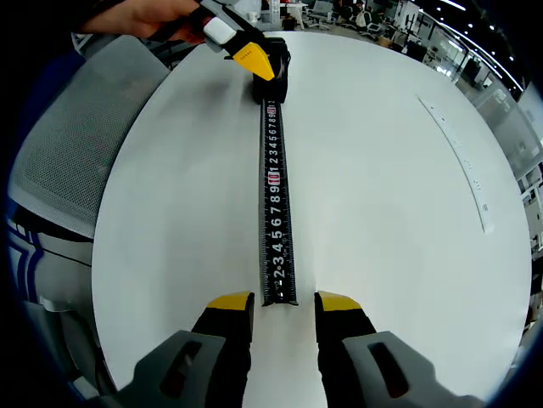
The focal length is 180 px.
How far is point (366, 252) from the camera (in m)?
0.14
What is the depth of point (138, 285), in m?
0.13
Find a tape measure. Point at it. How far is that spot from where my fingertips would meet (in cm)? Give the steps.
Where the fingertips would meet: pixel (283, 291), depth ≈ 12.5 cm
Tape measure: pixel (276, 229), depth ≈ 13.6 cm
Ahead = object depth - fingertip depth = 13.6 - 12.5 = 1.1 cm
Right of the fingertips ≈ -0.6 cm
Down from the fingertips ≈ -4.6 cm
Distance = √(ahead² + right² + down²) = √(1.1² + (-0.6)² + (-4.6)²) = 4.8 cm
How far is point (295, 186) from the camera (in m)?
0.17
